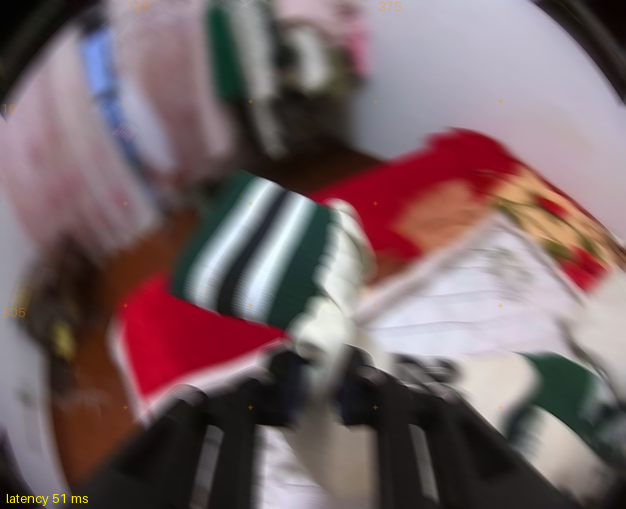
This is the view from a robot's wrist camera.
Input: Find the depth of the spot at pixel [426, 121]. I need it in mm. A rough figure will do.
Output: 957
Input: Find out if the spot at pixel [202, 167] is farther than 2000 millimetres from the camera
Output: nope
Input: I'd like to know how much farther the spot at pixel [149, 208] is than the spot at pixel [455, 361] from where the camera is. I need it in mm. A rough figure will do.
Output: 880
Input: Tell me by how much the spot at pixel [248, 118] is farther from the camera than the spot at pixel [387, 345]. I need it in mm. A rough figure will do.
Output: 743
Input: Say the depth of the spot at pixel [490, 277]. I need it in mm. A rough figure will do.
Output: 332
